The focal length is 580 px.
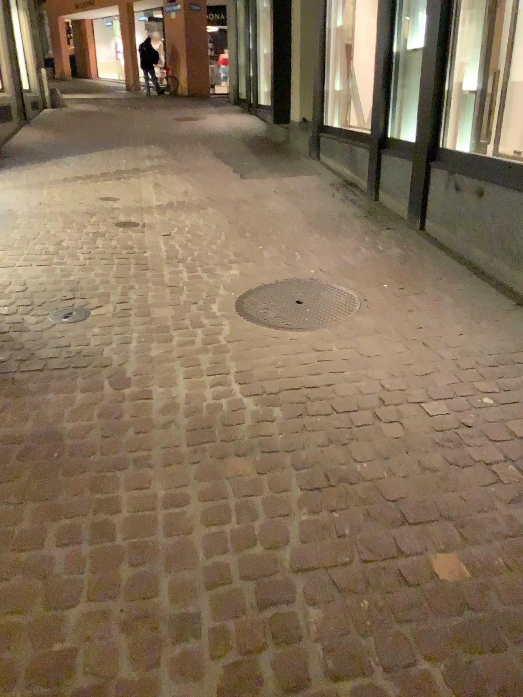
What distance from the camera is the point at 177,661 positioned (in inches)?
54.2

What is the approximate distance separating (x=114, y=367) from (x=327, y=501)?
49.1 inches

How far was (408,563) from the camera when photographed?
5.26 ft

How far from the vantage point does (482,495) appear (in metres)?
1.83

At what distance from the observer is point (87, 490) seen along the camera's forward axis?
1896 mm

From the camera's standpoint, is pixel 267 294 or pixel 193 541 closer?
pixel 193 541

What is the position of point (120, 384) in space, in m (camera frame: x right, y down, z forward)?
(-0.61, 0.19, 2.51)

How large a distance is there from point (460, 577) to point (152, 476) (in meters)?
1.01

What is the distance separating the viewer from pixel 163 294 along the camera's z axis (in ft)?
11.2

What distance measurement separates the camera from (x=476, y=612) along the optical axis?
1.47 m

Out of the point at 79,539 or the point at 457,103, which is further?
the point at 457,103

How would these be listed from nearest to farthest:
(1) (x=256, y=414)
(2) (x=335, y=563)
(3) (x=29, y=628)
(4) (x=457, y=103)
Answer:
(3) (x=29, y=628) → (2) (x=335, y=563) → (1) (x=256, y=414) → (4) (x=457, y=103)

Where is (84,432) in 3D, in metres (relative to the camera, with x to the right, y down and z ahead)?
(-0.67, 0.35, 2.19)

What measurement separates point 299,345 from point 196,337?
1.73ft

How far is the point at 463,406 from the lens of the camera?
230cm

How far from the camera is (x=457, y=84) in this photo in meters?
4.00

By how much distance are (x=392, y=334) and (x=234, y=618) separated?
174 cm

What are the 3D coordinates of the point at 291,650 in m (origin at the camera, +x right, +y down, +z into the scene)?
(0.07, 0.75, 1.39)

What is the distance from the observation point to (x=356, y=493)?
6.12 feet

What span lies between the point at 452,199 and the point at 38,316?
2.77 meters

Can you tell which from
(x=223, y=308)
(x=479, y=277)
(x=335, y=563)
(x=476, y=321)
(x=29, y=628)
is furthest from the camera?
(x=479, y=277)

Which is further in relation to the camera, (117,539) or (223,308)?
(223,308)

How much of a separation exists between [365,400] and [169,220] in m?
2.94
